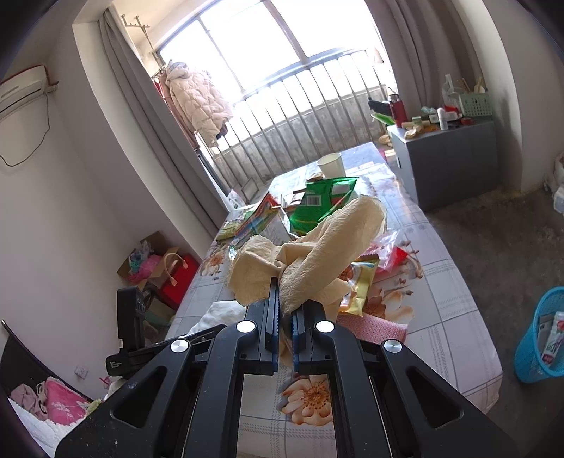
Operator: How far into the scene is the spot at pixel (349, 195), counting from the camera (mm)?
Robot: 374 millimetres
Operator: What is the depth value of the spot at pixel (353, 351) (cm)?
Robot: 6 centimetres
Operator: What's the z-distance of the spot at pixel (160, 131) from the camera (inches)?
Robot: 49 inches
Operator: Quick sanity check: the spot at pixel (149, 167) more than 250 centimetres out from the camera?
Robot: No
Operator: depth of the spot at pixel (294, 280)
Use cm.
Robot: 10 centimetres
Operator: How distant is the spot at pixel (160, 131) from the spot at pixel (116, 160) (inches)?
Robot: 15 inches
